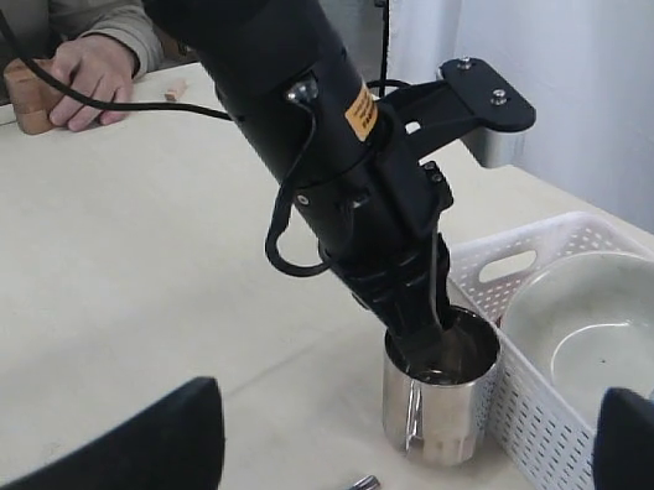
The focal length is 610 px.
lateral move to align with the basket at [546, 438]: Right by 0.086 m
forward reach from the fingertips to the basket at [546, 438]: 0.190 m
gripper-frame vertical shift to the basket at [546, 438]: Down by 0.136 m
